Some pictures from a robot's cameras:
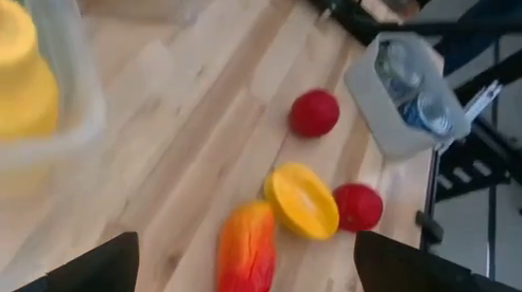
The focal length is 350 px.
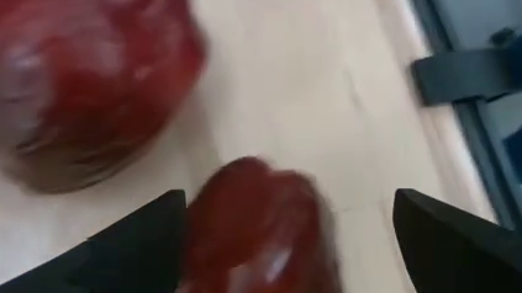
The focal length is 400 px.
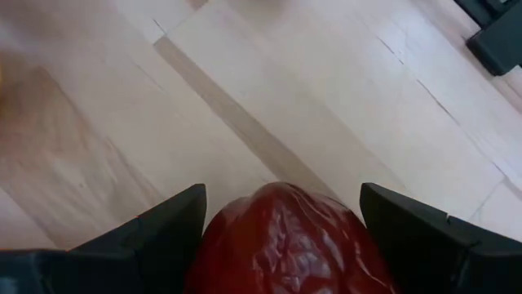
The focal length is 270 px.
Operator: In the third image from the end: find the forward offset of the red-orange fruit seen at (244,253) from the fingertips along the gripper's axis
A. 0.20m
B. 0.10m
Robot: A. 0.20m
